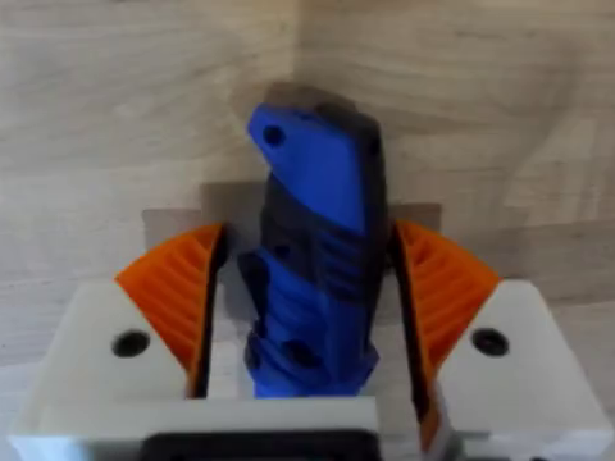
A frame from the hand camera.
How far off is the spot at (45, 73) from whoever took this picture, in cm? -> 16.0 cm.
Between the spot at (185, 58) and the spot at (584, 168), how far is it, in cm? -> 16.2 cm.
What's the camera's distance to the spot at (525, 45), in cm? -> 16.7 cm.
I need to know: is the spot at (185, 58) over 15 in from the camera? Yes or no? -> No.
